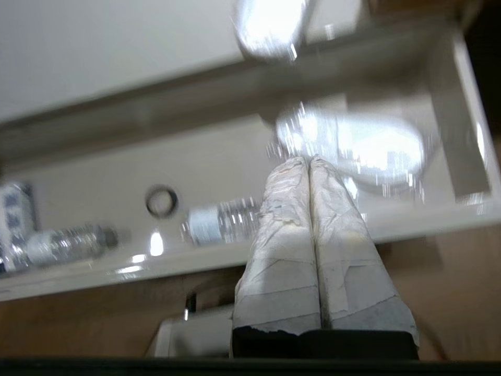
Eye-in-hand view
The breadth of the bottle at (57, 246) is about 6.6cm.
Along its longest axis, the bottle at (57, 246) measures 19.5cm.
